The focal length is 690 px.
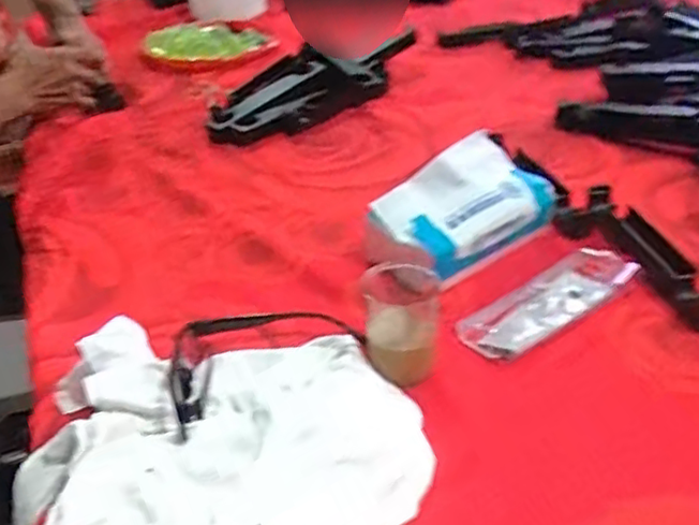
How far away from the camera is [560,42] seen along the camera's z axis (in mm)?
1057

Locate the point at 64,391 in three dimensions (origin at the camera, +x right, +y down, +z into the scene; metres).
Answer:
(-0.207, 0.093, 0.505)

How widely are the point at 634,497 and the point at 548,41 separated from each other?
2.691ft

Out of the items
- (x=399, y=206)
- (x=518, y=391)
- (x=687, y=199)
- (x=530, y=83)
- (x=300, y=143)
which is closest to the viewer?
(x=518, y=391)

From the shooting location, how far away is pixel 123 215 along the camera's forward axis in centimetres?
76.3

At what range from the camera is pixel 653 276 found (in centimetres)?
57.2

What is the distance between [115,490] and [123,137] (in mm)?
573

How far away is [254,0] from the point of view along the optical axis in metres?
1.265

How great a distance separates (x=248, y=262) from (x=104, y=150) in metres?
0.333

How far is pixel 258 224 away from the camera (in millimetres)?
696

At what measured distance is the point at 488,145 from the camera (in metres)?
0.626

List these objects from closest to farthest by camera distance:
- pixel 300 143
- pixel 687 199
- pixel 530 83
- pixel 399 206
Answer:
pixel 399 206 < pixel 687 199 < pixel 300 143 < pixel 530 83

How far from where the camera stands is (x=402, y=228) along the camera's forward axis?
587mm

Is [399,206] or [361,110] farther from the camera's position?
[361,110]

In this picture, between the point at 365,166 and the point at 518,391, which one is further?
the point at 365,166

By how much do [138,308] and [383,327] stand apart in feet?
0.771

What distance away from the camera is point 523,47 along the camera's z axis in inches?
41.20

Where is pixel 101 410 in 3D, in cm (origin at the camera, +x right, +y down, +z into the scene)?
(-15.7, 9.4, 44.0)

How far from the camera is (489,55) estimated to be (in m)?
1.043

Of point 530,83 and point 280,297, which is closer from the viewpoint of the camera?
point 280,297

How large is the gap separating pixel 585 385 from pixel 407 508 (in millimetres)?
165

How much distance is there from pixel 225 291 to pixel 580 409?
317 mm

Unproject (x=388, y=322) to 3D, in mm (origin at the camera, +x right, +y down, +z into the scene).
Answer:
(28, 43, 494)
